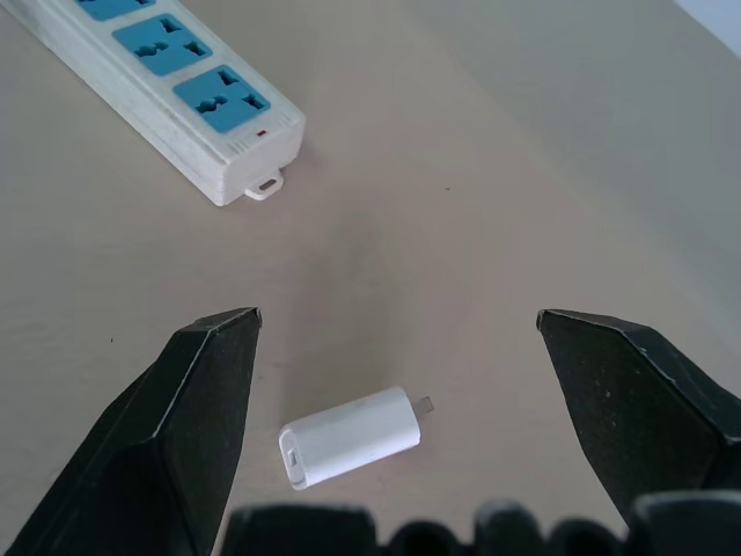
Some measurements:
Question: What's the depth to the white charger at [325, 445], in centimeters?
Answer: 16.0 cm

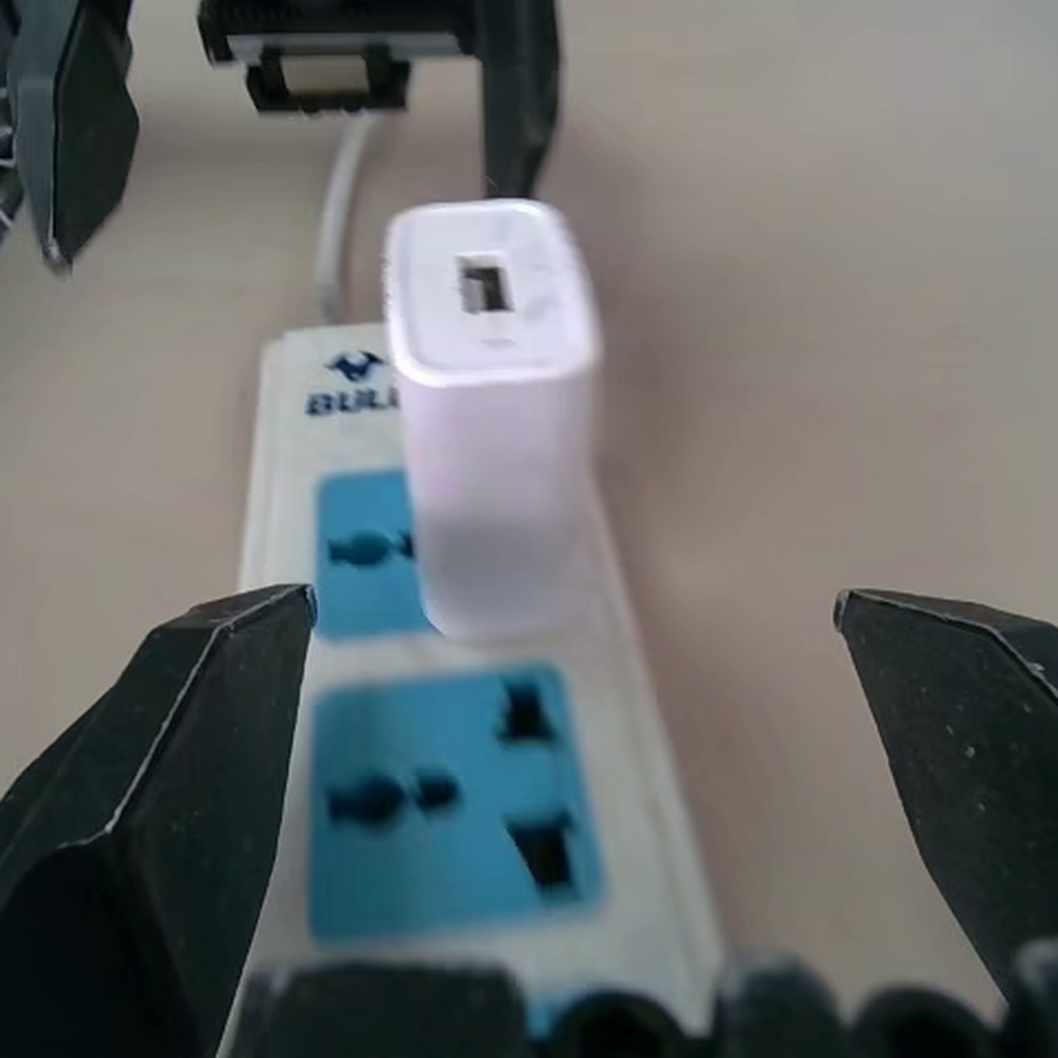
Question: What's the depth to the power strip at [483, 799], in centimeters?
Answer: 12.1 cm

